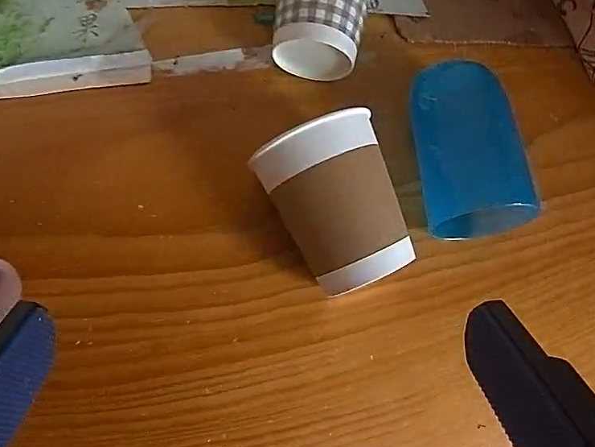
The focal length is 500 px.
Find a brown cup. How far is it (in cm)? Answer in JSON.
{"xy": [339, 202], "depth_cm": 23.4}
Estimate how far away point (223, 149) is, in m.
0.301
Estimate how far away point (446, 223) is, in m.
0.290
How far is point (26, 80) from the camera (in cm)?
30.4
